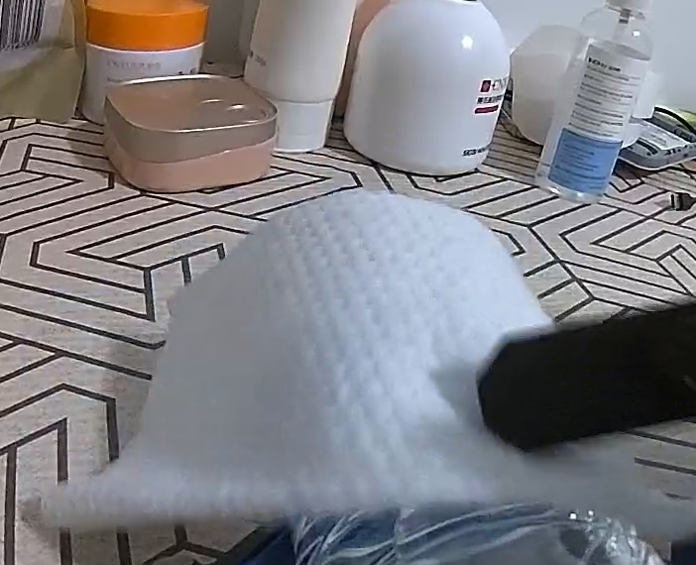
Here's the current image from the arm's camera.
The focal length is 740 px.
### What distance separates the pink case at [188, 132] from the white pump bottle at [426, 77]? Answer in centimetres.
roughly 11 cm

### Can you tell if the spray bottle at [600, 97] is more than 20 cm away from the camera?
yes

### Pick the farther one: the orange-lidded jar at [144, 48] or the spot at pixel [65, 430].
The orange-lidded jar at [144, 48] is further.

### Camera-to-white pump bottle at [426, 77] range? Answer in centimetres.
33 cm.

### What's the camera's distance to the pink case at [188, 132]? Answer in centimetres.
The depth is 29 cm.

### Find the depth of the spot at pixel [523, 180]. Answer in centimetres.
Depth: 37 cm.

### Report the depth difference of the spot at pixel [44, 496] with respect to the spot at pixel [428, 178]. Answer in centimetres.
Around -19 cm, I think.

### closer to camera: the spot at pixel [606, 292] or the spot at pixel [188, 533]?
I'd say the spot at pixel [188, 533].

